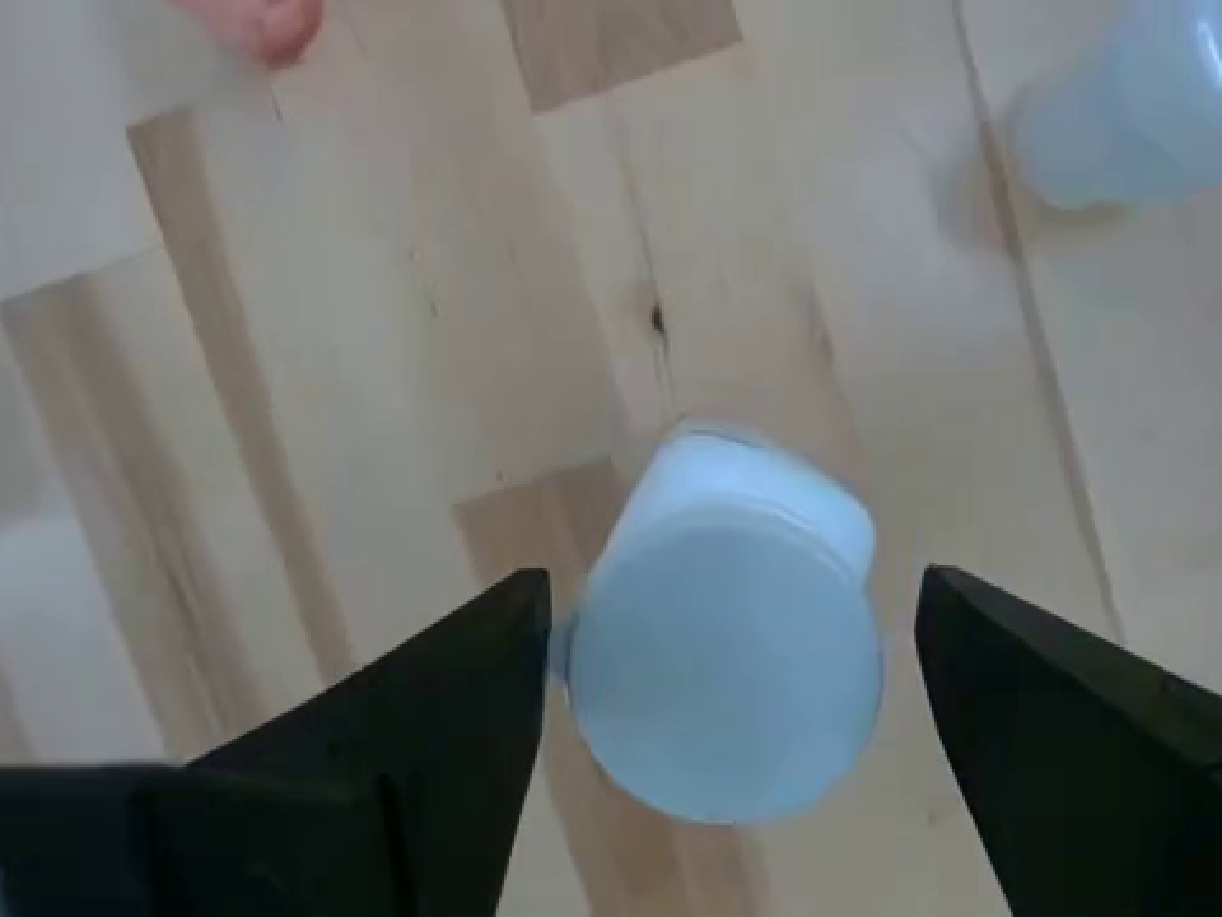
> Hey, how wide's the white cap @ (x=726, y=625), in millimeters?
About 38 mm
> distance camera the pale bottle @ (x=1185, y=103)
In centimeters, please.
About 11.5 cm
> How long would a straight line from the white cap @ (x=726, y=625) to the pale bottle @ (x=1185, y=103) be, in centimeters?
About 9.7 cm
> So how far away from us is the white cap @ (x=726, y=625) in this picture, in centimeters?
About 9.9 cm
